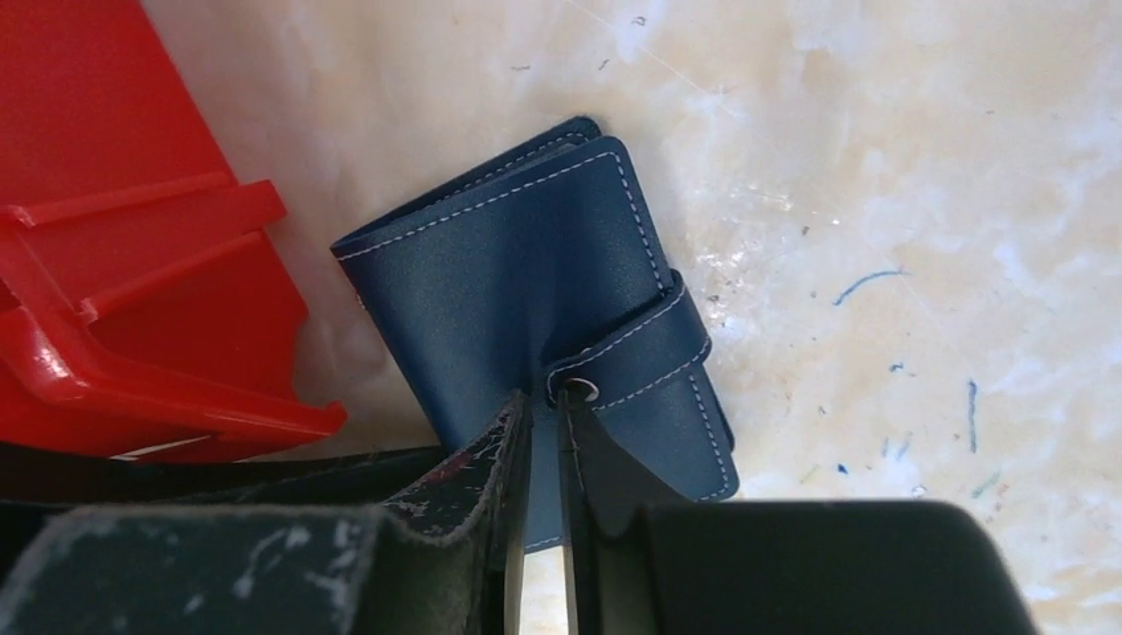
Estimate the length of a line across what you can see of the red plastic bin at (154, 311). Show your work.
True size ≈ 9.7 cm
Edges: (172, 66), (172, 459)
Apparent size = 459 − 66 = 393 px
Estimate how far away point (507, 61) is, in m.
0.137
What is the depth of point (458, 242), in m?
0.140
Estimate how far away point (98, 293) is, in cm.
8.8
